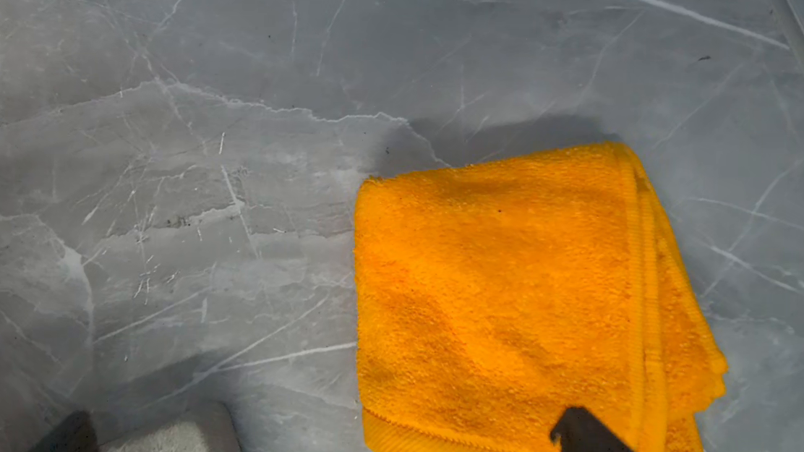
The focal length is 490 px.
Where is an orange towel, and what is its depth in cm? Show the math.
Pixel: (500, 301)
Endpoints: (362, 409), (722, 353)
Size in the image = √((722 - 362)² + (409 - 353)²) = 364 px
Real size ≈ 14.5 cm
Distance from the camera = focal length × real size / size in the image = 490 × 14.5 / 364 = 19.5 cm
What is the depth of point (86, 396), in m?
0.261
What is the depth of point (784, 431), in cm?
20.2
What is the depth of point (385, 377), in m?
0.211
